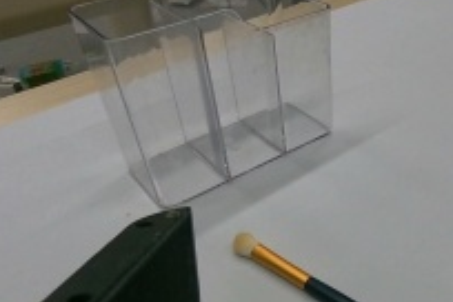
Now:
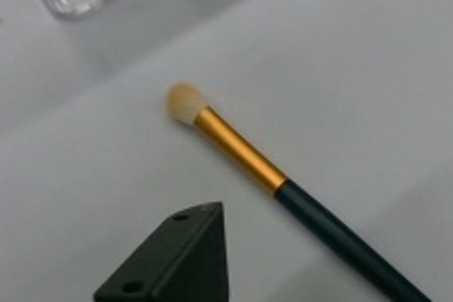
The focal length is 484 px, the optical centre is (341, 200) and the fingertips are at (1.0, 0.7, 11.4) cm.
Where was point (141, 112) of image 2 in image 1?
[216, 252]
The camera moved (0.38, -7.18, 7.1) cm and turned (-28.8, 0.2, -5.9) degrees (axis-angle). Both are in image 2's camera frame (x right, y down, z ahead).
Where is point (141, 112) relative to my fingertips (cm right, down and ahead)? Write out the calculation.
In image 1: (216, 252)
Lens distortion: small
With the camera's turn undone = (216, 252) rotated by (28.8, -0.2, 5.9) degrees = (212, -17)
Parallax in y = -17 - 112 = -129 px
Pixels from centre = -17 - 200 = -217 px
Depth = (focal length * move down - pixels from centre * move ahead) / parallax = (484 * (-7.18) - (-217) * 7.1) / (-129) = (-3475.12 - (-1540.7)) / (-129) = -1934.42 / (-129) = 15.0 cm
Right of the camera = (x - centre x) * depth / focal length = (141 - 341) * 15.0 / 484 = -6.2 cm
Down from the camera = (y - centre y) * depth / focal length = (112 - 200) * 15.0 / 484 = -2.7 cm
From the fingertips = (right, down, depth) - fingertips = (-6.2, -2.7, 15.0) - (1.0, 0.7, 11.4) = (-7.2, -3.4, 3.6) cm
Between the fingers? no
